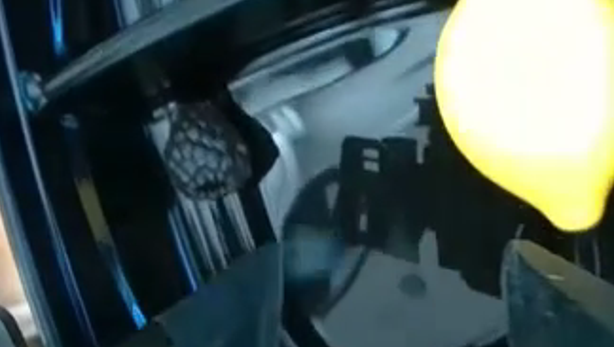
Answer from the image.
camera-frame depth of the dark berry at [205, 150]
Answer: 16.5cm
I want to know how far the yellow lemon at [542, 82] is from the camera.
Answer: 11.6cm
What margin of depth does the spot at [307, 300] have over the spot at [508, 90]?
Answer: 6.0cm
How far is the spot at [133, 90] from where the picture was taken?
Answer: 16.3cm
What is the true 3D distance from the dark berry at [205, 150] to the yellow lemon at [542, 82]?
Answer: 8.8cm
